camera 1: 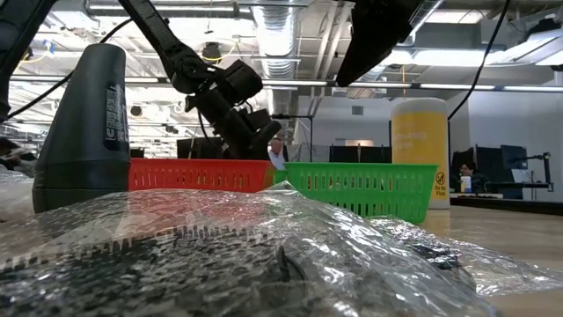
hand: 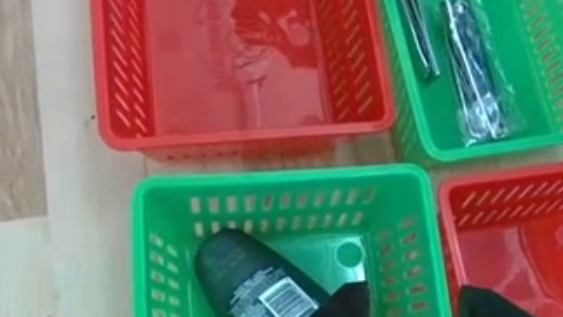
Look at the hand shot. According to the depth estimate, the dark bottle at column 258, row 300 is 23 cm from the camera.
